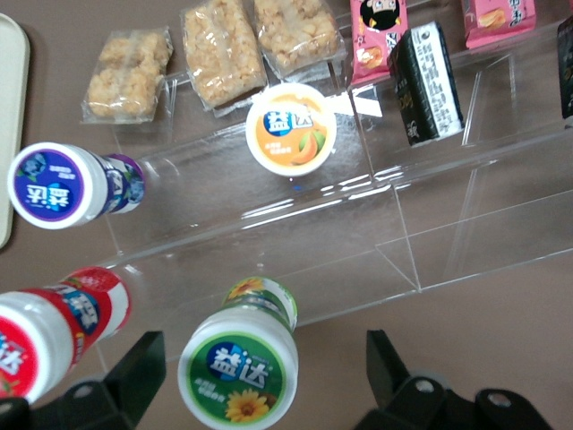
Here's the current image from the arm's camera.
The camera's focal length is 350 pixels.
Query: Is the camera more than 27 centimetres away from the spot at (407, 338)?
Result: Yes
Query: Of the spot at (374, 47) and the spot at (67, 367), which one is farther from the camera?
Result: In this photo, of the spot at (67, 367) and the spot at (374, 47), the more distant one is the spot at (374, 47).
Query: Tell me whether the spot at (494, 95) is closer to the camera than the spot at (235, 413).
Result: No
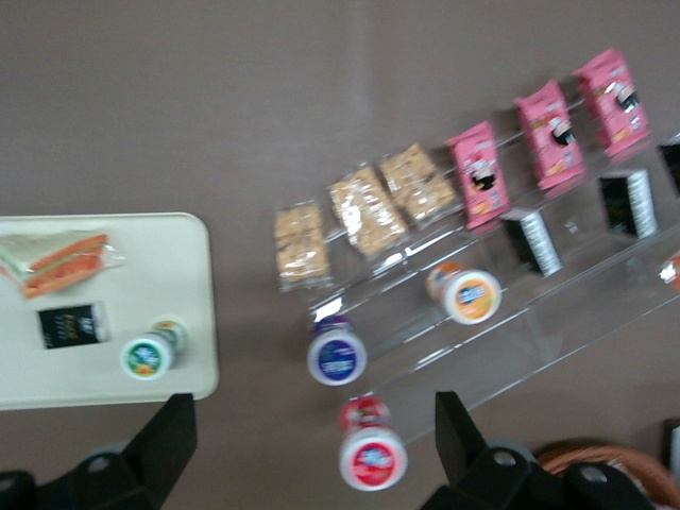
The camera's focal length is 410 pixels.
Query: Is the camera more than 87 centimetres away from the spot at (540, 459)?
Result: No
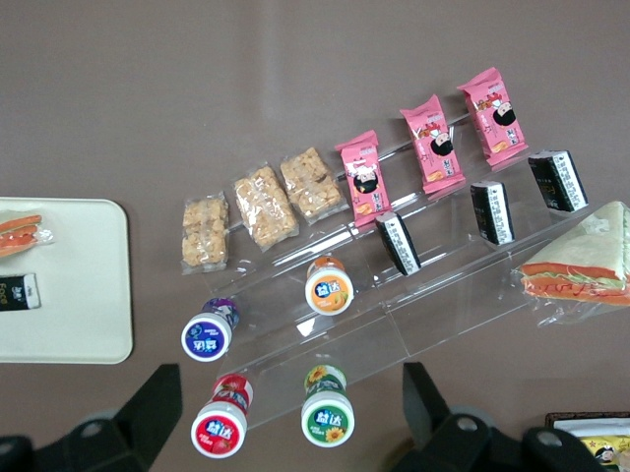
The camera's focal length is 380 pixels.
Query: Is the camera more than 100 centimetres away from the spot at (369, 276)?
Result: No
